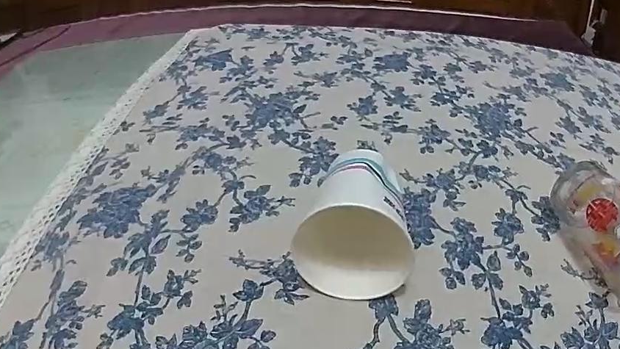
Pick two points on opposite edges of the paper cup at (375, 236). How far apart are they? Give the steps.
True size ≈ 6.2 cm
Opposite edges: (314, 204), (412, 256)
Size in the image = √((412 - 314)² + (256 - 204)²) = 111 px
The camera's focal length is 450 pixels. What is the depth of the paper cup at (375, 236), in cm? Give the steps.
Distance from the camera = focal length × true size / size in the image = 450 × 6.2 / 111 = 25.1 cm
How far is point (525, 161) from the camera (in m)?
0.406
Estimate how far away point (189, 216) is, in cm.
32.0
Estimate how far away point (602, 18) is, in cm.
102.3
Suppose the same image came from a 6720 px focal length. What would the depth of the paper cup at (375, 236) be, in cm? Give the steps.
Distance from the camera = focal length × true size / size in the image = 6720 × 6.2 / 111 = 375.4 cm
